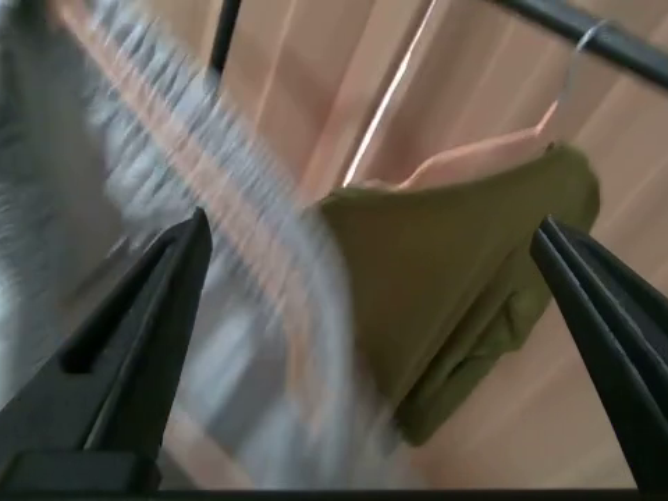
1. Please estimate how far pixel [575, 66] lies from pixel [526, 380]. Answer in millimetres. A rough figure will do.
Roughly 480 millimeters.
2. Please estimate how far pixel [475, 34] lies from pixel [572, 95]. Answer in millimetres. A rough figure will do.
Roughly 135 millimeters.
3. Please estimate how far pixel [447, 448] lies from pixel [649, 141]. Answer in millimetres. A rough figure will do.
Roughly 655 millimeters.
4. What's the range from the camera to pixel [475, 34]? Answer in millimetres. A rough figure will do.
Roughly 538 millimeters.
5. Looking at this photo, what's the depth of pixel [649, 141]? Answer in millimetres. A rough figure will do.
Roughly 509 millimeters.
